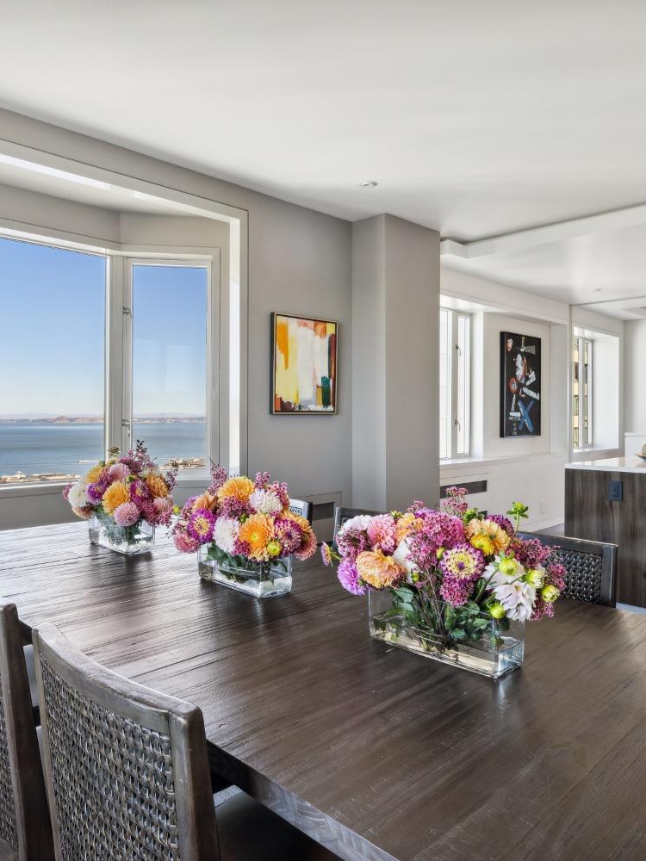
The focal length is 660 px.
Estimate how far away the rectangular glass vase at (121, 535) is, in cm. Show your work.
Opposite edges: (88, 534), (154, 540)
Physical size ≈ 23.4 cm
Size in the image = √((154 − 88)² + (540 − 534)²) = 66 px
Depth = focal length × physical size / size in the image = 660 × 23.4 / 66 = 234.0 cm
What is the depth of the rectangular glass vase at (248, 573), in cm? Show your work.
Opposite edges: (198, 566), (292, 581)
Physical size ≈ 26.6 cm
Size in the image = √((292 − 198)² + (581 − 566)²) = 95 px
Depth = focal length × physical size / size in the image = 660 × 26.6 / 95 = 184.8 cm
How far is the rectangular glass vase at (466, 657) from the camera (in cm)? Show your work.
Opposite edges: (368, 618), (524, 655)
Physical size ≈ 31.8 cm
Size in the image = √((524 − 368)² + (655 − 618)²) = 160 px
Depth = focal length × physical size / size in the image = 660 × 31.8 / 160 = 131.2 cm
